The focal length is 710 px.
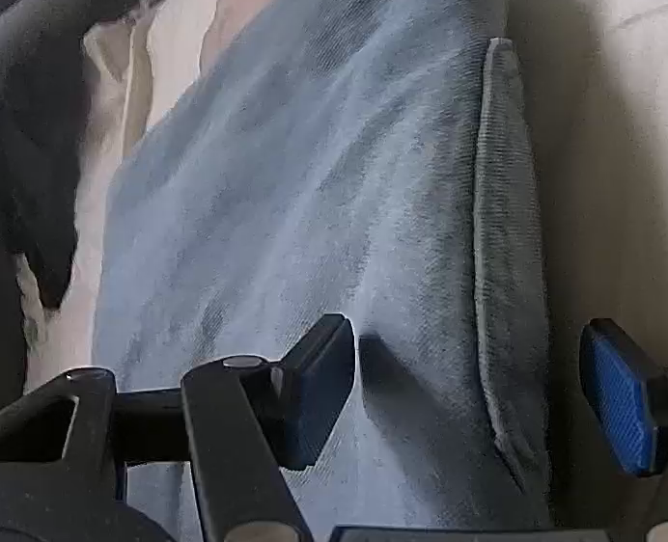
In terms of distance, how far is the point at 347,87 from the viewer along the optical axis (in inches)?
6.93

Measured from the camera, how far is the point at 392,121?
0.155 m

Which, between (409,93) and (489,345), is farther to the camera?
(409,93)

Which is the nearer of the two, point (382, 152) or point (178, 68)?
point (382, 152)

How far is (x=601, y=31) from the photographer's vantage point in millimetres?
189

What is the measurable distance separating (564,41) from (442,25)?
0.071 metres

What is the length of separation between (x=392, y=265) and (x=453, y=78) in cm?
4.1

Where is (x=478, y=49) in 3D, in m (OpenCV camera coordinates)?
(0.030, -0.046, 0.143)

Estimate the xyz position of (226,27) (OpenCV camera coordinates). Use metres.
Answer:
(-0.077, -0.162, 0.464)

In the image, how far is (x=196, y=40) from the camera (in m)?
0.518

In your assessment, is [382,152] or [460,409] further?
[382,152]

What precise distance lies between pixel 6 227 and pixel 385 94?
768 millimetres

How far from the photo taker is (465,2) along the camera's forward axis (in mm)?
149

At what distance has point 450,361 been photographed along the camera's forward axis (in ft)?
0.407

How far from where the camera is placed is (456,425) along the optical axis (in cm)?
12.2

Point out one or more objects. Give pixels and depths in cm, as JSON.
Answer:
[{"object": "jeans", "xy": [333, 136], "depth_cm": 17.4}]

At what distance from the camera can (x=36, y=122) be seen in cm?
67.8
